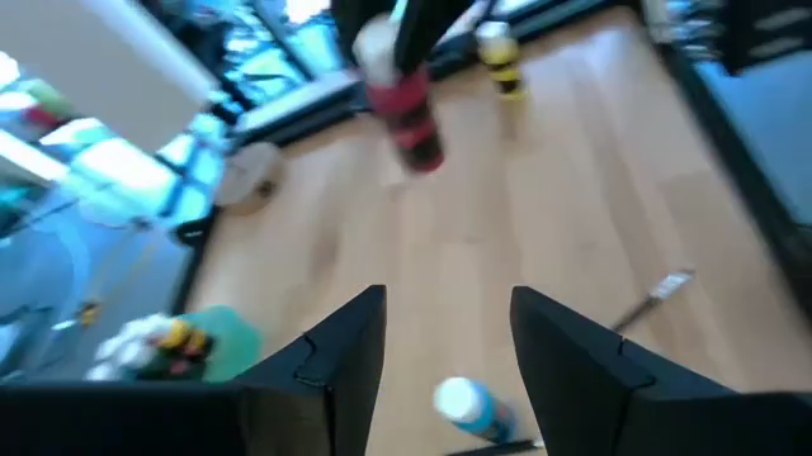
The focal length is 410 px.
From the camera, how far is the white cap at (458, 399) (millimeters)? 271 millimetres
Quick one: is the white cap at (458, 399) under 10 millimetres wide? no
